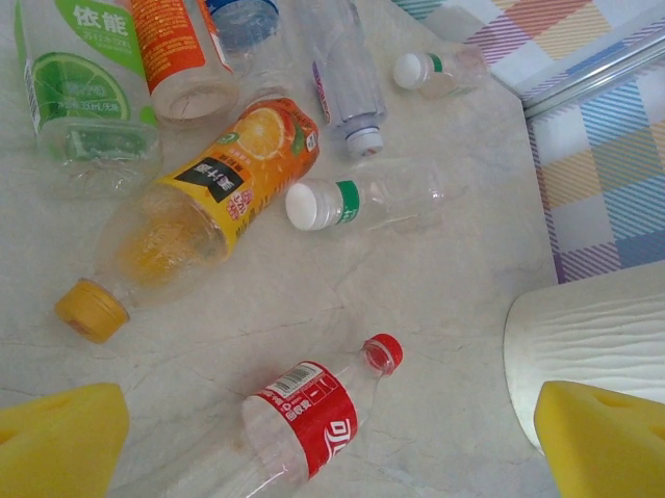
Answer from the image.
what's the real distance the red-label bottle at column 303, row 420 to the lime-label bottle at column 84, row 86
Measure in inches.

I get 8in.

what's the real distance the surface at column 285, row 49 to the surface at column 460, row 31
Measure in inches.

I get 14in.

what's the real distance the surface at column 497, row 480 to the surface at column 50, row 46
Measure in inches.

I get 21in.

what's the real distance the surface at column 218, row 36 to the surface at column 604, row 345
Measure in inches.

I get 18in.

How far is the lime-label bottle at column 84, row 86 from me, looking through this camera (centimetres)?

21cm.

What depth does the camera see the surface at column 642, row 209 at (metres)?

Approximately 0.66m.

